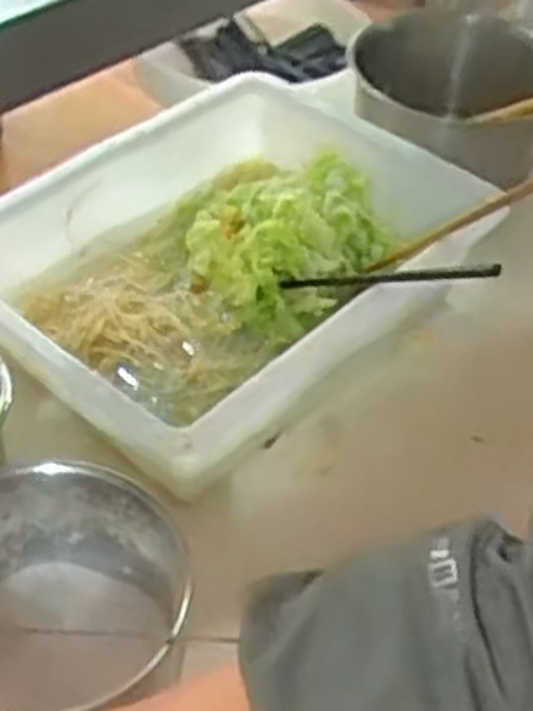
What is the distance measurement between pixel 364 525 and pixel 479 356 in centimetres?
16.4

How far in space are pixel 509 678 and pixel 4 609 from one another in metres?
0.386

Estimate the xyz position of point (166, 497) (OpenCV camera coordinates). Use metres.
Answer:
(-0.069, 0.098, 0.732)

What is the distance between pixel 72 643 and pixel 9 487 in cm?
11.1

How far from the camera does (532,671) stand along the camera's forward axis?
35.2 cm

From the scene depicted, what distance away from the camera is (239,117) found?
944 millimetres

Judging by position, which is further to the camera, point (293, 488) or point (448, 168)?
point (448, 168)

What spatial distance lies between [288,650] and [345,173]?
2.011 ft

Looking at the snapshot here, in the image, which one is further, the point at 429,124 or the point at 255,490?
the point at 429,124

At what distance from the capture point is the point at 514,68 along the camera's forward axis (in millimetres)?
1055

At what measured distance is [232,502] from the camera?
2.382 ft

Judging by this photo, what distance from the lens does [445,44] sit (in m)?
1.034

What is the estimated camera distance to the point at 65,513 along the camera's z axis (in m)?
0.633

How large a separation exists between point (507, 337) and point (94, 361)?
32.0cm

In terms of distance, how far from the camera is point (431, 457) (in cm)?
79.3

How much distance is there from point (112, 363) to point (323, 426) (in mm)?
159

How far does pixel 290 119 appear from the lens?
95.1 cm

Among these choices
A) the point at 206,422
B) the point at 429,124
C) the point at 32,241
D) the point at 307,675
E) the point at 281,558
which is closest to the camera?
the point at 307,675

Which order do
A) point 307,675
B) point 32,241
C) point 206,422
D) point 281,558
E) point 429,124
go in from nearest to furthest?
1. point 307,675
2. point 206,422
3. point 281,558
4. point 32,241
5. point 429,124

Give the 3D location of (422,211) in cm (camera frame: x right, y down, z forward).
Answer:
(12.6, -11.6, 87.4)

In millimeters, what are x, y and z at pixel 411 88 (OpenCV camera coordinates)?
(147, -271, 1104)

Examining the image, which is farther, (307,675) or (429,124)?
(429,124)

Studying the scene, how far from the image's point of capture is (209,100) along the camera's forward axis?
920mm
